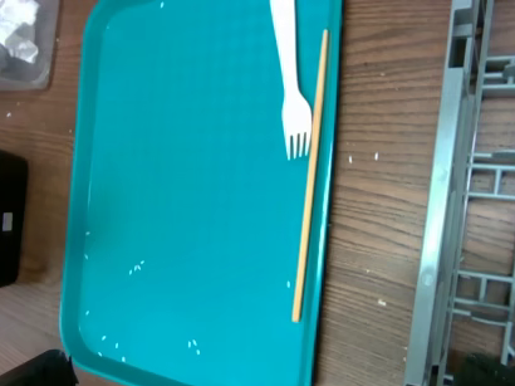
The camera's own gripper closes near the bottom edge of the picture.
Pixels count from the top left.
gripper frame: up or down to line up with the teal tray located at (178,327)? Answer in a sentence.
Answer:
In gripper coordinates, the vertical direction toward the teal tray located at (178,327) is down.
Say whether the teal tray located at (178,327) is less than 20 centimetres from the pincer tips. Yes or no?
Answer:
No
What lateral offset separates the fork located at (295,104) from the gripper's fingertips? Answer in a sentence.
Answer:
The left/right gap between the gripper fingers and the fork located at (295,104) measures 1.0 inches right.
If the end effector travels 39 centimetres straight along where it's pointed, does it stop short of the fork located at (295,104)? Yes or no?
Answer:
No
